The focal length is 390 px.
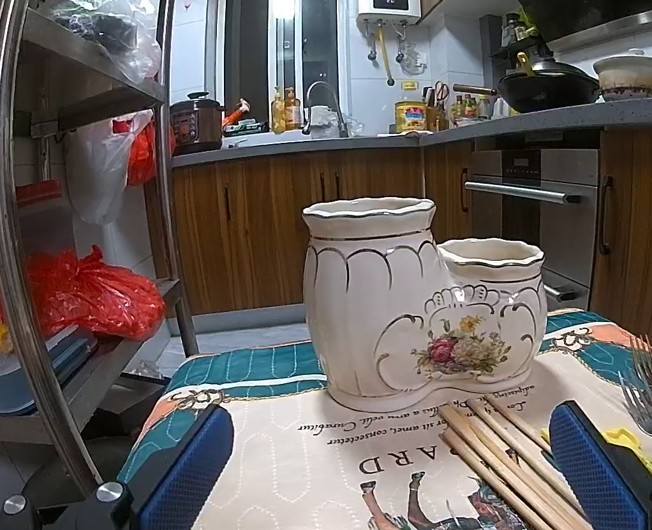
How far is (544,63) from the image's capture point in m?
0.993

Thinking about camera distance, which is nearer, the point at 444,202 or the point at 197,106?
the point at 444,202

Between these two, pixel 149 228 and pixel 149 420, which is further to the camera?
pixel 149 228

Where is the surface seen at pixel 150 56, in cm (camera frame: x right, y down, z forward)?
(-31.6, -36.2, 56.4)

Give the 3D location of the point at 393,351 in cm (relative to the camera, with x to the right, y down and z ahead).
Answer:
(4.0, 5.1, 22.7)

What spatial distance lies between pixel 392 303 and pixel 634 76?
910 mm

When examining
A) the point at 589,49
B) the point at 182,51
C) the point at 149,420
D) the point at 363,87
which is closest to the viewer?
the point at 149,420

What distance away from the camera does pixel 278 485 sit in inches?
7.31

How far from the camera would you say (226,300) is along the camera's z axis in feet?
5.533

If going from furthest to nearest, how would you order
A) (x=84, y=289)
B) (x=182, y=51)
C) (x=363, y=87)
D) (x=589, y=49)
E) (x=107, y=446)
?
(x=363, y=87) > (x=182, y=51) > (x=589, y=49) > (x=107, y=446) > (x=84, y=289)

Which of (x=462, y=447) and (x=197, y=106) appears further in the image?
(x=197, y=106)

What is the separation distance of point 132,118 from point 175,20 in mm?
1303

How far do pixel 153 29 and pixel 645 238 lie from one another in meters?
0.906

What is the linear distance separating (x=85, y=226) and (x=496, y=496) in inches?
46.91

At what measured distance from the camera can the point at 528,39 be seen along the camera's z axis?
1343 mm

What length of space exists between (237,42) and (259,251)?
1.354m

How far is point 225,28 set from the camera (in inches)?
78.83

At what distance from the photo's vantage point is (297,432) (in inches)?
9.04

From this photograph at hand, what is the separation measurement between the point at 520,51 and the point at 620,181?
1.308 meters

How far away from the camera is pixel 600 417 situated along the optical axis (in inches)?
7.74

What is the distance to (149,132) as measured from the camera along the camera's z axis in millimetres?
1283

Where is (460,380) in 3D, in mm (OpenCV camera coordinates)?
(93, 80, 254)

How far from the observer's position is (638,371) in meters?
0.232
